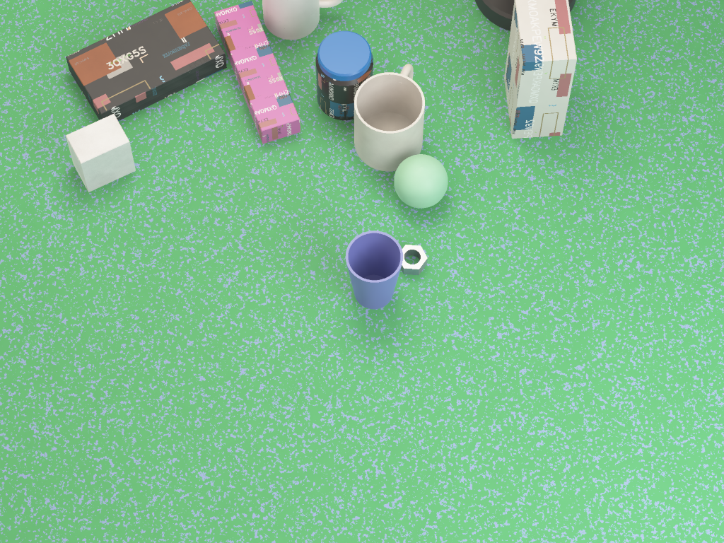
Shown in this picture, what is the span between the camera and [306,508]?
2.202 m

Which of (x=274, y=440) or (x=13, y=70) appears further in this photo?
(x=13, y=70)

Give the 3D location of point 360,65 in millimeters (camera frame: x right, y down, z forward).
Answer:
(-1, -252, 2334)

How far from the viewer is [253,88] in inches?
94.80

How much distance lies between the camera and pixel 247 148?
7.900ft

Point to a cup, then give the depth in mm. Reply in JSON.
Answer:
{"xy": [374, 267], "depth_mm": 2313}

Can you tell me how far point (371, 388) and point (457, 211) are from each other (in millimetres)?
260

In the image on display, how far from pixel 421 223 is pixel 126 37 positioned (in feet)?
1.478

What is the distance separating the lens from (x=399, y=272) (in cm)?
233.3

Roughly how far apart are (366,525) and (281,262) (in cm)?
35.2

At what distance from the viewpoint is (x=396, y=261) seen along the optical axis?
2.263 metres

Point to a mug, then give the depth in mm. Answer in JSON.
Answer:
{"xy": [389, 119], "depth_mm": 2422}

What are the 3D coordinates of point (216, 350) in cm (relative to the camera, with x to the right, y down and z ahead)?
(-17.4, 9.5, 228.8)

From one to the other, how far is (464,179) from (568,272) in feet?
0.587

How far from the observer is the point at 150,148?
2.408 meters

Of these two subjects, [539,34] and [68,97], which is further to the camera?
[68,97]

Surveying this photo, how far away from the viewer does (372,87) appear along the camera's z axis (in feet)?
7.748

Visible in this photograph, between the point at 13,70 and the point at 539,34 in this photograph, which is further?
the point at 13,70

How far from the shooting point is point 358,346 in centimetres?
229.1
